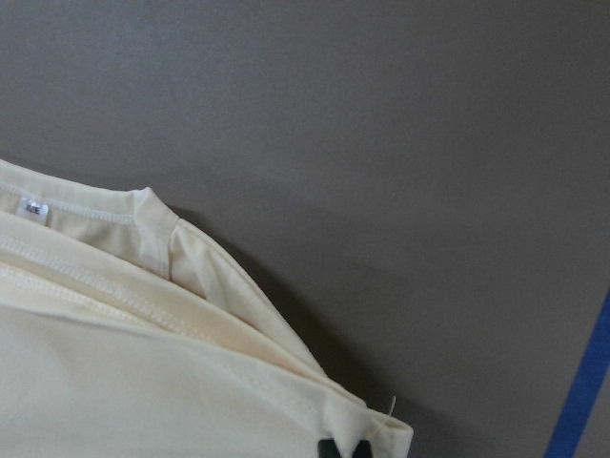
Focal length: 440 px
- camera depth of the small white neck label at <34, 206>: 23.7 cm.
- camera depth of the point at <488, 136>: 18.8 cm.
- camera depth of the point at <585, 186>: 17.9 cm.
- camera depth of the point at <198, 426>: 19.7 cm.
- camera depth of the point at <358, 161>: 20.1 cm.
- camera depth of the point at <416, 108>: 19.4 cm.
